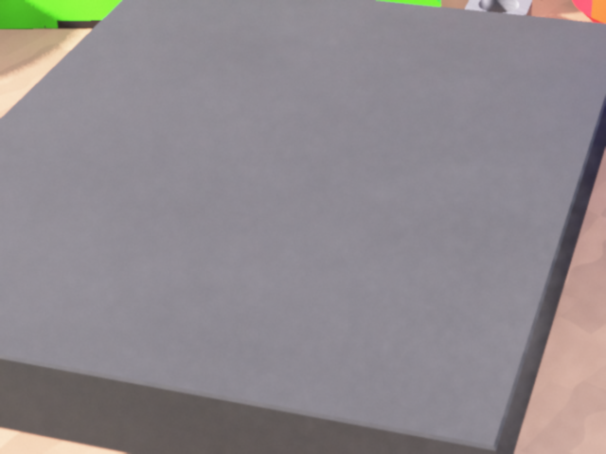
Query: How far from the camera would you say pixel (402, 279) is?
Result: 41 cm.
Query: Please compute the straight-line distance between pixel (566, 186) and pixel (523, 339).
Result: 8 cm.
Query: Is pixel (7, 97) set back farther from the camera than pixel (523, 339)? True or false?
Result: True.
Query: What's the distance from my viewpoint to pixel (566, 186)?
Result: 45 cm.
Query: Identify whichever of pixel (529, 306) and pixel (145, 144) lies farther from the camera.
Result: Pixel (145, 144).
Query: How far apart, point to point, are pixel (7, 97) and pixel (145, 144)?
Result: 11 cm.
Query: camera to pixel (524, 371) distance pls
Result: 38 cm.
